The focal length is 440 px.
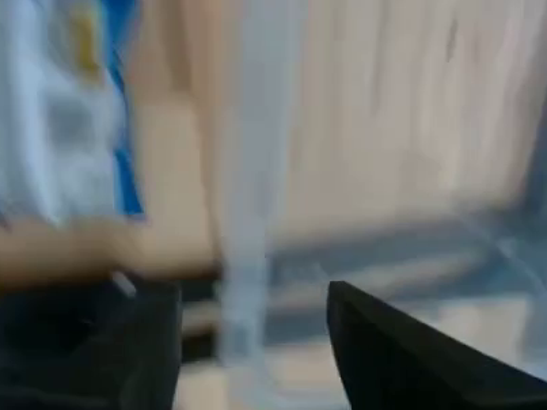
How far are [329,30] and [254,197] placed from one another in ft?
0.365

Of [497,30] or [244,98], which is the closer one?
[244,98]

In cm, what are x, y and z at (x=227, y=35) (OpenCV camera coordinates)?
(-2.7, -9.5, 25.0)

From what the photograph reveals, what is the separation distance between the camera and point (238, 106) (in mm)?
270

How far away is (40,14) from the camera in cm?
18.5

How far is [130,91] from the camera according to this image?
9.65 inches

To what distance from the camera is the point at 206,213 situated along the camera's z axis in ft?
0.964

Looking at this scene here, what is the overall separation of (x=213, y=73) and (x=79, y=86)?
0.084 meters

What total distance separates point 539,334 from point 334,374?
0.214 meters

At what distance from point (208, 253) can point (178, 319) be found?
0.215 m

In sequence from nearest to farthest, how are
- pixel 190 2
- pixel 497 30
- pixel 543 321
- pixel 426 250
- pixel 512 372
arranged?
pixel 512 372
pixel 190 2
pixel 497 30
pixel 426 250
pixel 543 321

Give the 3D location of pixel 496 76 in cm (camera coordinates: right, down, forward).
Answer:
(14.8, -8.6, 32.1)

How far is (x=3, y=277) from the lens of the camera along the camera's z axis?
261 mm

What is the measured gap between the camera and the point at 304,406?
0.390 meters

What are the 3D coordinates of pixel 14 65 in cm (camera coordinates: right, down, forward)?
(-11.5, -6.2, 18.5)

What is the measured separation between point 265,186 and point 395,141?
95mm

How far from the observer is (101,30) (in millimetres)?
197

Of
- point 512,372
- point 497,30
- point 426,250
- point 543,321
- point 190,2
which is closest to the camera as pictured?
point 512,372

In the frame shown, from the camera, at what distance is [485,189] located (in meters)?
0.358

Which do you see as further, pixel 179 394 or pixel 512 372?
pixel 179 394

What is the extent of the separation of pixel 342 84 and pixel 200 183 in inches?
4.28

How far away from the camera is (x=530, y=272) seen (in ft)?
1.344

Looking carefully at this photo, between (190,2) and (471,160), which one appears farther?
(471,160)
